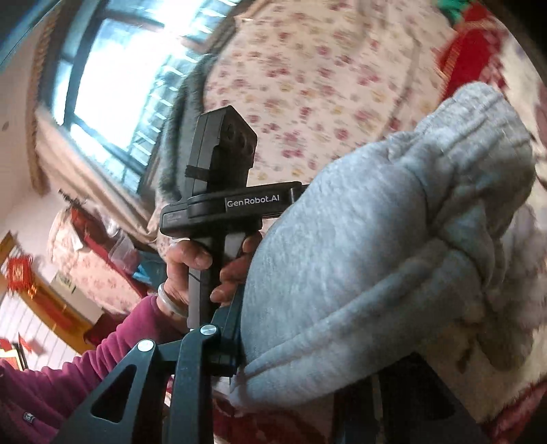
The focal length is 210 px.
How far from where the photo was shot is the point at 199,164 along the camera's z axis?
0.510 feet

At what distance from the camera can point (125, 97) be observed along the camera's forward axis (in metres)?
0.973

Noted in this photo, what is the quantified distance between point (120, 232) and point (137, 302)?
659mm

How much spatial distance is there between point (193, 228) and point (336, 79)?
459 mm

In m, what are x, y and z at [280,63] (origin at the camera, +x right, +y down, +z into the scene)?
(0.025, -0.425, 0.388)

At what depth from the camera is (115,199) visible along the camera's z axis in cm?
99.3

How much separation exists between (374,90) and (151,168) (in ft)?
4.095

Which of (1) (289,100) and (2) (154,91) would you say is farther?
(2) (154,91)

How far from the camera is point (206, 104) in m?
0.532

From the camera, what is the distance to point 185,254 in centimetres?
16.9

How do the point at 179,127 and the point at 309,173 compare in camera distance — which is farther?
the point at 179,127

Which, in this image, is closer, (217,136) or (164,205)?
(217,136)

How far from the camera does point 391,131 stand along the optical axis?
32.5 cm

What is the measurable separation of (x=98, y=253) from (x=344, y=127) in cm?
153.3

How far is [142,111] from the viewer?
1059 millimetres

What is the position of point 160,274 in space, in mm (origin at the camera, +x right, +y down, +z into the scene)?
(-693, 244, 1183)

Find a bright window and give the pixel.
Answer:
(120, 85)

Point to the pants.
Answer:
(376,256)

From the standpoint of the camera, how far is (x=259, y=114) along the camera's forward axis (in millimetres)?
479
